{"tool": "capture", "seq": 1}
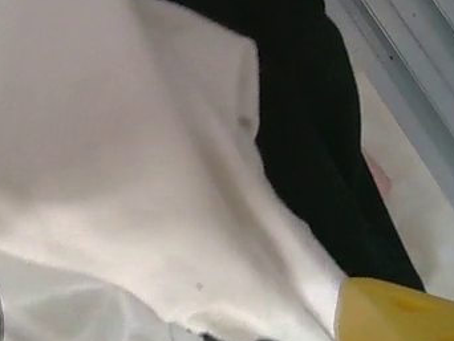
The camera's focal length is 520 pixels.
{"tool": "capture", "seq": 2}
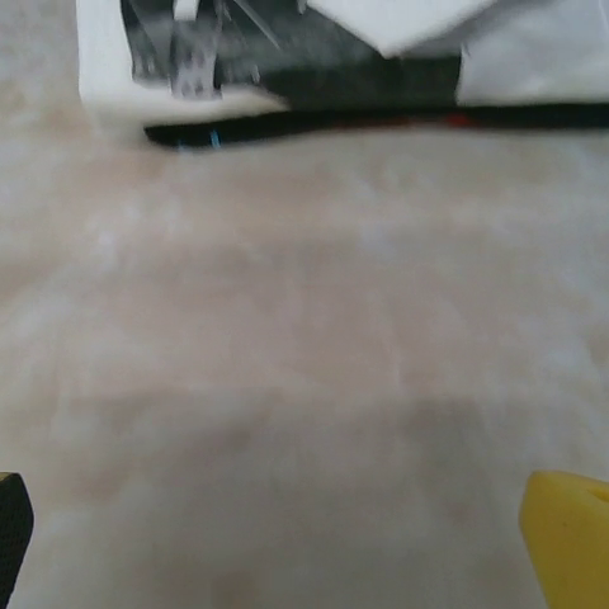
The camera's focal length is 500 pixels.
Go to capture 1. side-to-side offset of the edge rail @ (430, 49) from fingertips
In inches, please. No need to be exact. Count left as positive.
-5
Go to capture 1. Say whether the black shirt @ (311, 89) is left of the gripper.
No
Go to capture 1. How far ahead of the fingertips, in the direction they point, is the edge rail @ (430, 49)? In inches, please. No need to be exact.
6
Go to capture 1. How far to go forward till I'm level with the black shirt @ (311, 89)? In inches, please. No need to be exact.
3
